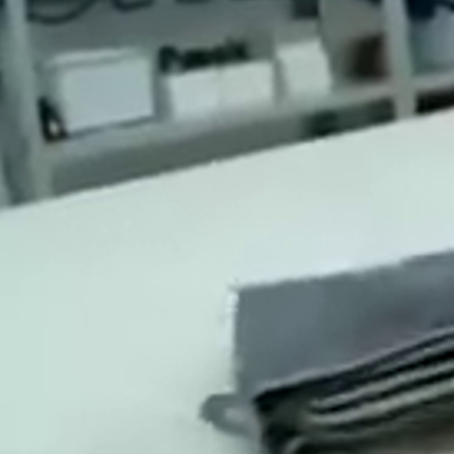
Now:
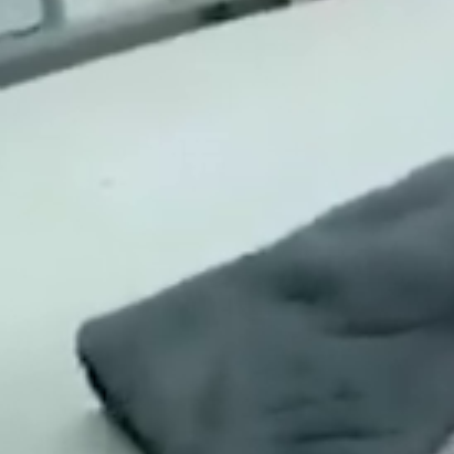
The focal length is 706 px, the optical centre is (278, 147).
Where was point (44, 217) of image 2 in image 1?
[178, 314]
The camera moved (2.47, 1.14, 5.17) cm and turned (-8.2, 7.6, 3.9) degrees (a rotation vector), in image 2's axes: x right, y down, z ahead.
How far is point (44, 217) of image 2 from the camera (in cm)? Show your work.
Same point in image 1: (178, 314)
Lens distortion: too large to triangulate
Estimated depth ≈ 48.7 cm
